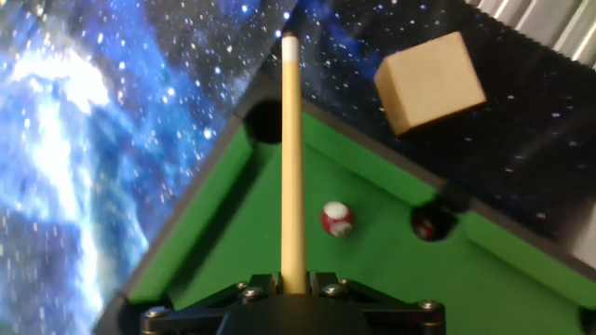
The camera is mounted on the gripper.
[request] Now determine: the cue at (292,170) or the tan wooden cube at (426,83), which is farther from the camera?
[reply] tan wooden cube
